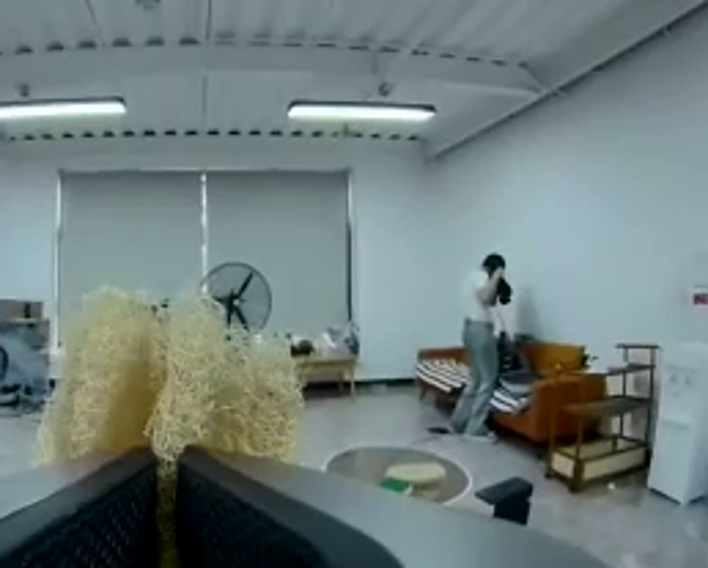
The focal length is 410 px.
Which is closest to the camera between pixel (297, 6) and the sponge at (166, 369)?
The sponge at (166, 369) sits closer.
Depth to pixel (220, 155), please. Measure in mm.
That's 4108 millimeters.
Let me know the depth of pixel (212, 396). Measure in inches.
Its depth is about 4 inches.
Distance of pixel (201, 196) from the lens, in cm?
Somewhere near 408 centimeters.
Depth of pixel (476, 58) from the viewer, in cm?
Maybe 305 centimeters.
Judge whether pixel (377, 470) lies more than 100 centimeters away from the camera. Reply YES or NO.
YES
